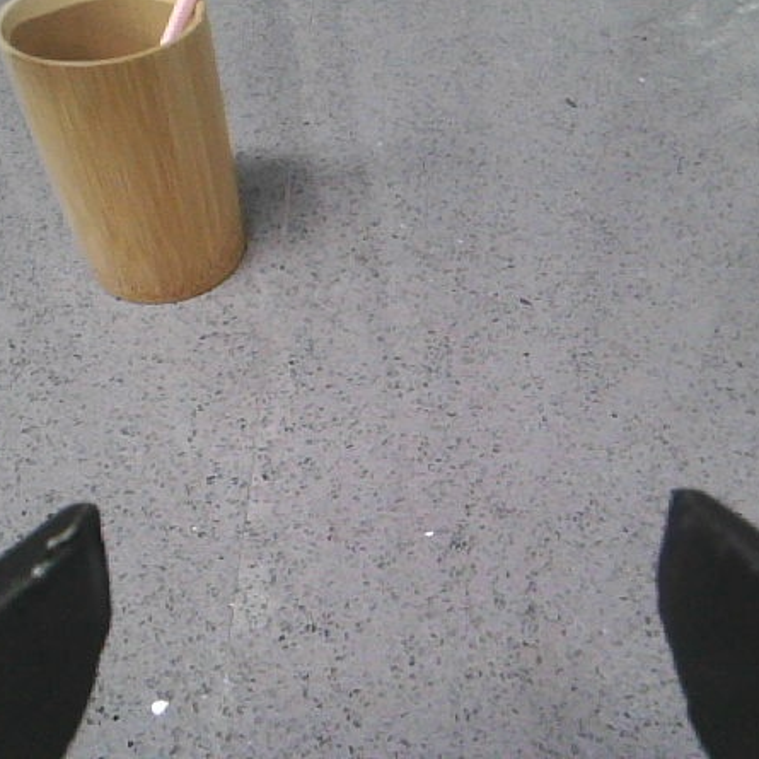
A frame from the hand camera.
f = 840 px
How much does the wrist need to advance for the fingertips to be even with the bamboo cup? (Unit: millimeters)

235 mm

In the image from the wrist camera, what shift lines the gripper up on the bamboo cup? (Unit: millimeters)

Left by 104 mm / up by 36 mm

